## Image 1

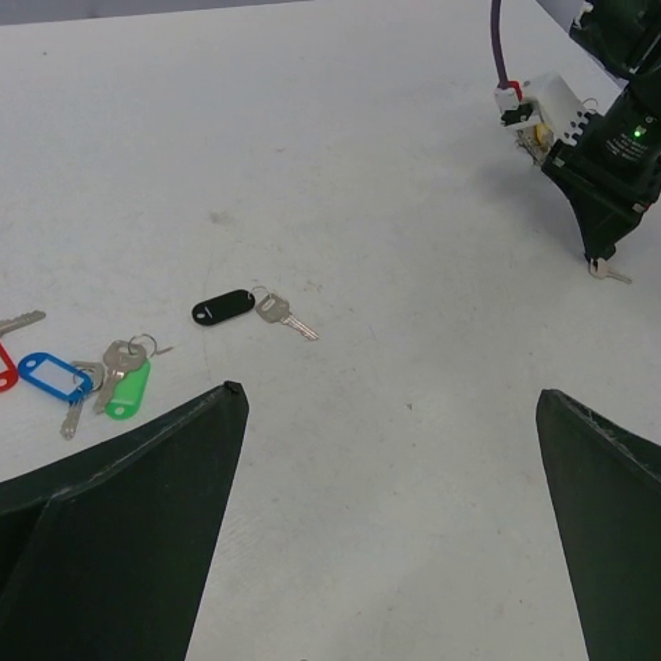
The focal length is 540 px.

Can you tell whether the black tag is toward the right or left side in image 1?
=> left
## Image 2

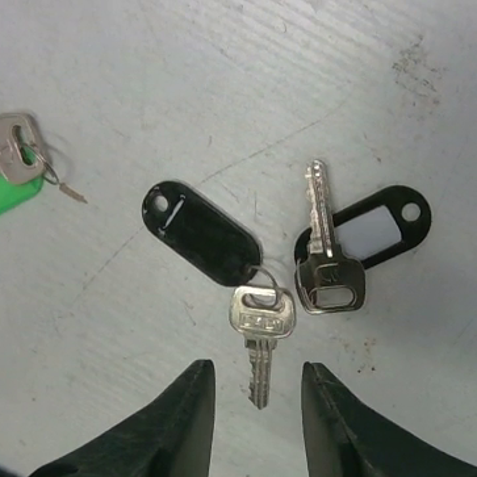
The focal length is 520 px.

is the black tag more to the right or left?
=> right
